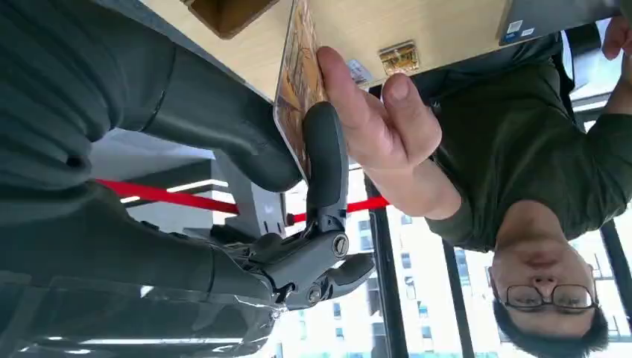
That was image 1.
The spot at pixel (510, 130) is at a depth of seventy-three centimetres.
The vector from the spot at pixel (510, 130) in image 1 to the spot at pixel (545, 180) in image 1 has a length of fourteen centimetres.
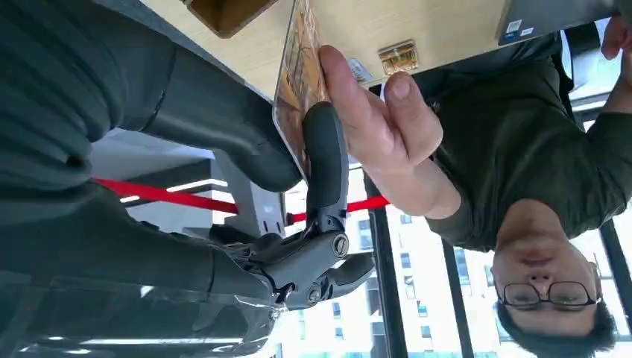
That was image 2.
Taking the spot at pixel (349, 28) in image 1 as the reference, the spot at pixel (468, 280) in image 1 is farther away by two hundred fifty-one centimetres.
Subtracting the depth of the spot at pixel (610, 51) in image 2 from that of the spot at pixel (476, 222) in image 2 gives twenty-five centimetres.
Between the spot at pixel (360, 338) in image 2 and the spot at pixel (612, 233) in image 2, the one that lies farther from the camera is the spot at pixel (360, 338) in image 2.
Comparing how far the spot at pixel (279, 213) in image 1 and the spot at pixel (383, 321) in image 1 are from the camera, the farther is the spot at pixel (383, 321) in image 1.
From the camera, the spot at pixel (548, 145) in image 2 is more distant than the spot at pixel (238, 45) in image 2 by twenty-three centimetres.
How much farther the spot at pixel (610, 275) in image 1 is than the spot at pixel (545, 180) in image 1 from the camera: one hundred eighty-four centimetres.
